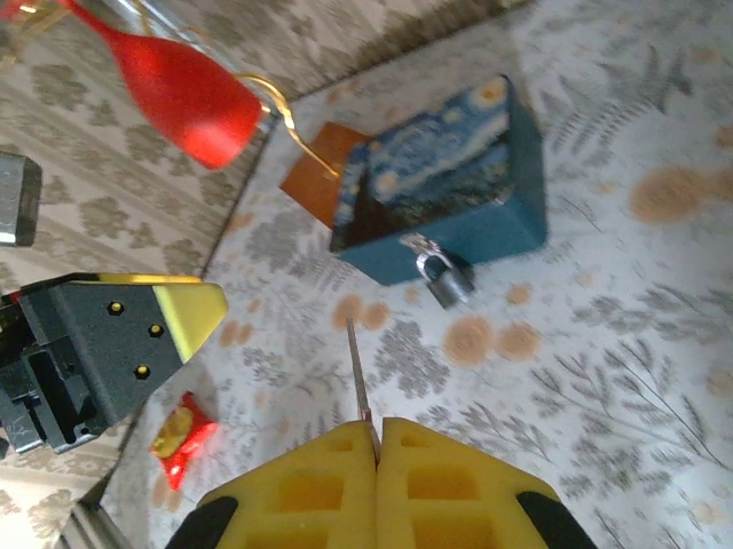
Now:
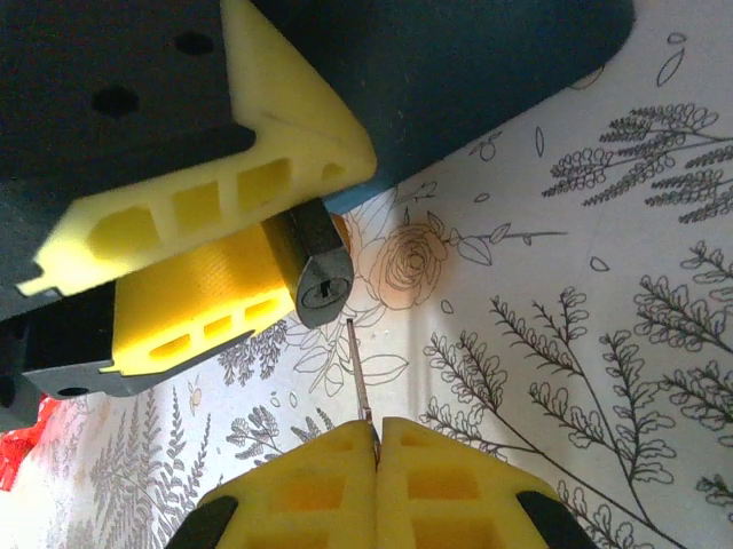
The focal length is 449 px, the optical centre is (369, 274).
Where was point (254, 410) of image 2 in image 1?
[432, 408]
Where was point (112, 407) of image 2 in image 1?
[293, 423]
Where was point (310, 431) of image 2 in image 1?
[472, 412]
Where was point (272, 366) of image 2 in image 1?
[441, 387]
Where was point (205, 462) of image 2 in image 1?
hidden
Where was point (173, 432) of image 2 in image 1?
hidden
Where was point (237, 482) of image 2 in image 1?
on the gripper
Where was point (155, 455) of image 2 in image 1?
hidden
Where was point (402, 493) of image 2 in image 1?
on the gripper
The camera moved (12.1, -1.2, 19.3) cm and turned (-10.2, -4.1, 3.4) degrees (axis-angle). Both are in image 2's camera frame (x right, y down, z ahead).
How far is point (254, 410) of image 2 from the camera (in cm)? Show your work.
In image 1: (432, 408)
Lens distortion: small
Without the rotation = (432, 408) rotated by (10.2, 4.1, -3.4) degrees = (468, 321)
Shift in x = 468 − 254 = 214 px
Pixels from centre = 468 − 369 = 99 px
Depth = (focal length × move right − pixels from centre × move ahead) / shift = (449 × 12.1 − 99 × 19.3) / 214 = (5432.9 − 1910.7) / 214 = 3522.2 / 214 = 16.5 cm
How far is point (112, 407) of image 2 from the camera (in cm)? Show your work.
In image 1: (293, 423)
Lens distortion: small
Without the rotation = (293, 423) rotated by (10.2, 4.1, -3.4) degrees = (334, 341)
Shift in x = 334 − 112 = 222 px
Pixels from centre = 334 − 369 = -35 px
Depth = (focal length × move right − pixels from centre × move ahead) / shift = (449 × 12.1 − (-35) × 19.3) / 222 = (5432.9 − (-675.5)) / 222 = 6108.4 / 222 = 27.5 cm
